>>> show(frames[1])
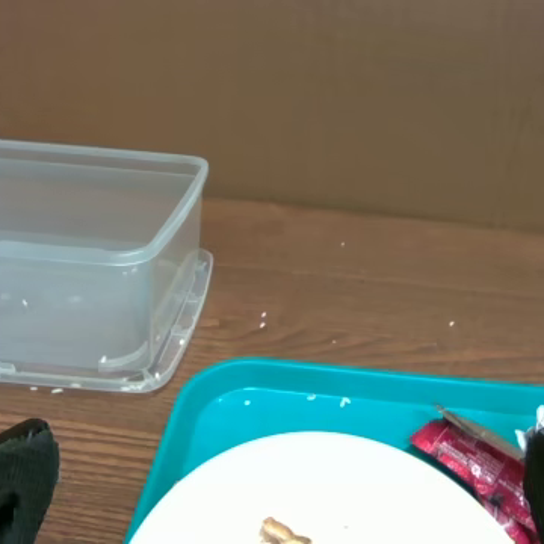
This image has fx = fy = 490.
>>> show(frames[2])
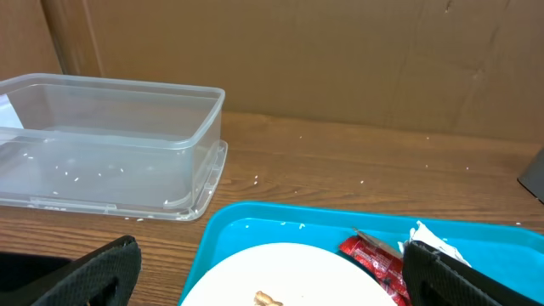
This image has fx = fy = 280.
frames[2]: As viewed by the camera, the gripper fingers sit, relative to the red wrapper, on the left.
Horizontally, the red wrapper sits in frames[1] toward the right.
